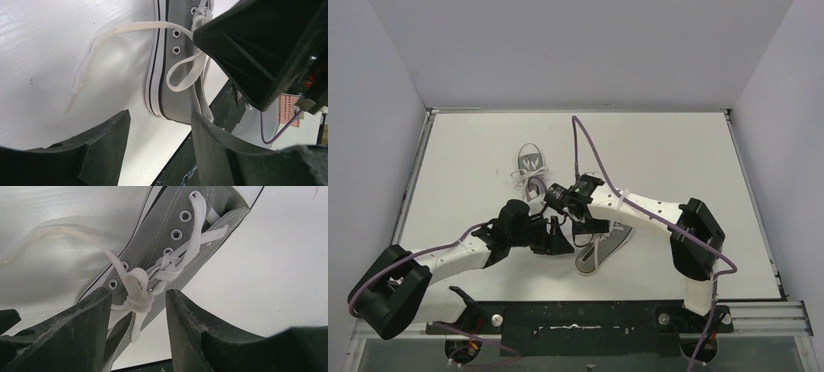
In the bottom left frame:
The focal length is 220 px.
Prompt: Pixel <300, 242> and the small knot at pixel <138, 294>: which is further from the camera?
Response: Pixel <300, 242>.

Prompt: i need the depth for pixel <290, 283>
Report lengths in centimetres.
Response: I'd estimate 31.3 cm.

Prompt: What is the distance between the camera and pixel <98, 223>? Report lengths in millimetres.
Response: The camera is 195 mm from pixel <98, 223>.

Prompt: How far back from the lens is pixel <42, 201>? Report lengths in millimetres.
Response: It's about 172 mm away.

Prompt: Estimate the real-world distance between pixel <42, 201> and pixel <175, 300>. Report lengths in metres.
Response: roughly 0.140 m

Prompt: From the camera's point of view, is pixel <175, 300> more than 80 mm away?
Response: yes

